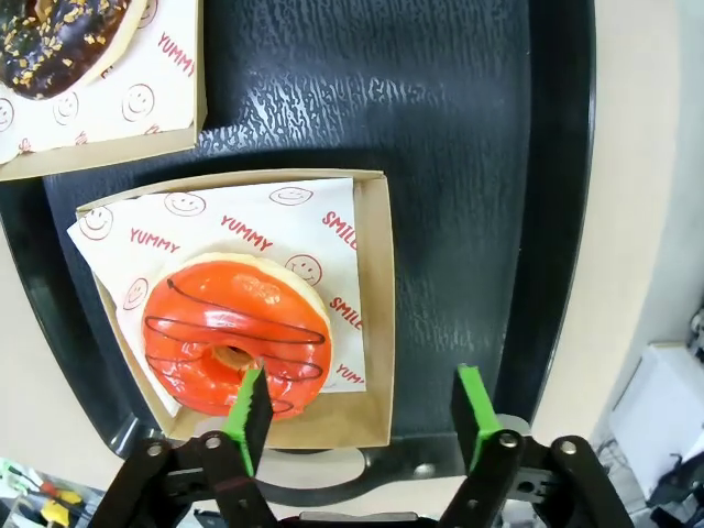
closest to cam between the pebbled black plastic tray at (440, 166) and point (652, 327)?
The pebbled black plastic tray at (440, 166).
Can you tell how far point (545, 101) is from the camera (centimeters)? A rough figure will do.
15 cm.
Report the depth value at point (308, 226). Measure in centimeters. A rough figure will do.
17 cm.
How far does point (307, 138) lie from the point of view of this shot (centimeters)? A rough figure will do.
16 cm.
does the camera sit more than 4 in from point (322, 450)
Yep.
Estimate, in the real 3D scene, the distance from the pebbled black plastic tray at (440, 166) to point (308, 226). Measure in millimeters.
64 mm.
